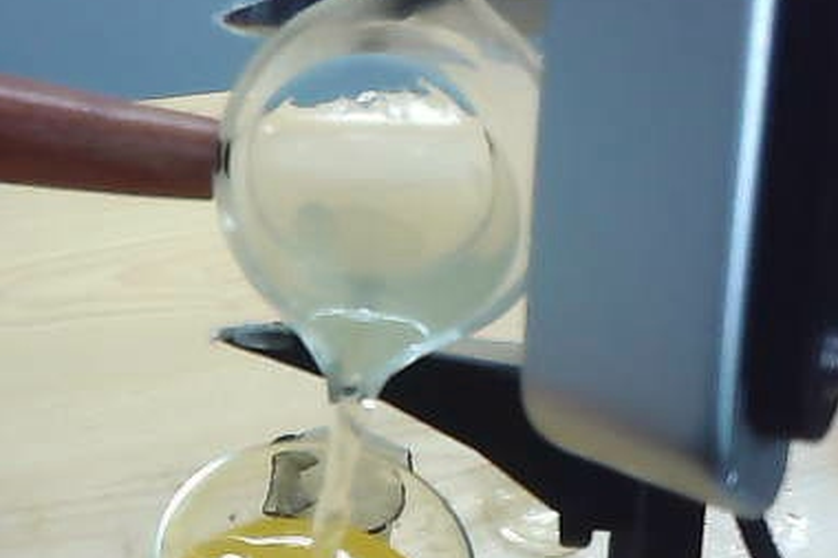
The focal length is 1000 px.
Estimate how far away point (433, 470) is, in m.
0.48
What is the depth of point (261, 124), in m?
0.17
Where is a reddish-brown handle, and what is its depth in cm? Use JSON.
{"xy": [23, 131], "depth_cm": 17.3}
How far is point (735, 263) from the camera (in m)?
0.09
